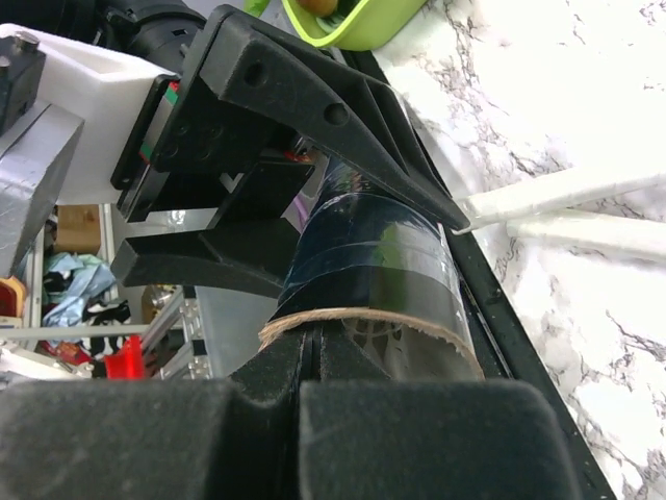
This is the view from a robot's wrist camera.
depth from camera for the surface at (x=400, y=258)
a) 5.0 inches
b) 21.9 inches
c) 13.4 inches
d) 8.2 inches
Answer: a
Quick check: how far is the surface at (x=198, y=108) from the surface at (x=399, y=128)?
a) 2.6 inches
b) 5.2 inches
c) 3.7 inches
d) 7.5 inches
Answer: c
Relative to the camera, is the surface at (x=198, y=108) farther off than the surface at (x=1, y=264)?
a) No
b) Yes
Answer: b
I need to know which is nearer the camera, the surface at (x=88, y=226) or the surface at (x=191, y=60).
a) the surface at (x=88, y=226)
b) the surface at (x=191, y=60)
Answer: b
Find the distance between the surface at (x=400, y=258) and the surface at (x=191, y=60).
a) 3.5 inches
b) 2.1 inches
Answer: a
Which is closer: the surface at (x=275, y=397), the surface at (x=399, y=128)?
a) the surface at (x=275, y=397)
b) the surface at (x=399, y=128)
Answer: a
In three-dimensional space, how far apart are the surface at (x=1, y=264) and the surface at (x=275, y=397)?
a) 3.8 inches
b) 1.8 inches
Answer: a
